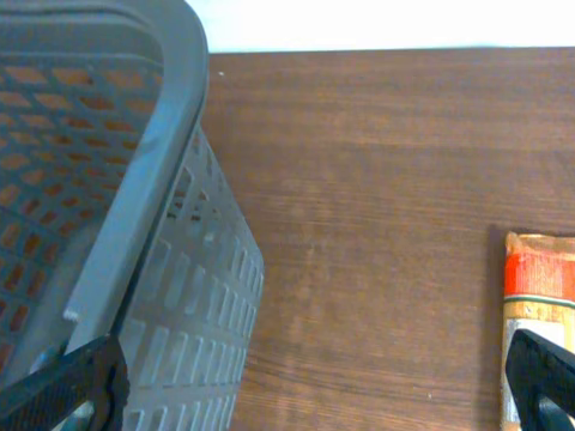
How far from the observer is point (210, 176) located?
0.220 meters

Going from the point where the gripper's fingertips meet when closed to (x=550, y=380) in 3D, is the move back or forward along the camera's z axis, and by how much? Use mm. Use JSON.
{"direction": "back", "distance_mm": 22}

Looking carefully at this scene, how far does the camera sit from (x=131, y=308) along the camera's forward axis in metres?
0.132

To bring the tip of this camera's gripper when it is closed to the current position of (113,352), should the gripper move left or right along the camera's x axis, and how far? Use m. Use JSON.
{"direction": "left", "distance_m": 0.048}

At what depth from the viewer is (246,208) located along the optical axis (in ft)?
1.503

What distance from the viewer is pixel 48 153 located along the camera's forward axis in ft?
1.200

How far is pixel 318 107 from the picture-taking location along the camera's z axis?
1.623 feet

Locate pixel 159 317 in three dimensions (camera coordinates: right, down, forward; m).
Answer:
(-0.059, 0.048, 0.186)

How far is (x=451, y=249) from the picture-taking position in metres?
0.381

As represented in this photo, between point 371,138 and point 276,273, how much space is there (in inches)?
7.66

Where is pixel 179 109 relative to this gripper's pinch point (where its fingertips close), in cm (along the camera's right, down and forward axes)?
(-4.7, -7.4, 5.5)

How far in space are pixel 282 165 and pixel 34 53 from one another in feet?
0.892

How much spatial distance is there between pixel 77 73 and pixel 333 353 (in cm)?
30.5

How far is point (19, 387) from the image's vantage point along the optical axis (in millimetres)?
72

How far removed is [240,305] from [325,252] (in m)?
0.120

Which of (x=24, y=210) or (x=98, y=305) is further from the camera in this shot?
(x=24, y=210)

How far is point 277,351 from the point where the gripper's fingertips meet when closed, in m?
0.305

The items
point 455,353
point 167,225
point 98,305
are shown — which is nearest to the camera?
point 98,305

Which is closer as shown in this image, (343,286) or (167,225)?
(167,225)

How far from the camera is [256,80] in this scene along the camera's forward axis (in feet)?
1.766

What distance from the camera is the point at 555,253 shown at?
1.079 feet

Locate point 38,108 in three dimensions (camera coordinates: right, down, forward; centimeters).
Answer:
(-18.3, -7.9, 30.1)

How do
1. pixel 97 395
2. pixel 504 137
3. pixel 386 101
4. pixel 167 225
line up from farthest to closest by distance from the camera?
pixel 386 101, pixel 504 137, pixel 167 225, pixel 97 395

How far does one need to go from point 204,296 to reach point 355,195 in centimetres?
24.2

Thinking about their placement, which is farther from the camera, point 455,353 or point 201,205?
point 455,353

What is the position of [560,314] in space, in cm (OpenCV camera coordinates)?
(22.6, 8.2, 30.3)

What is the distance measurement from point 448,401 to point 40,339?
0.407 m
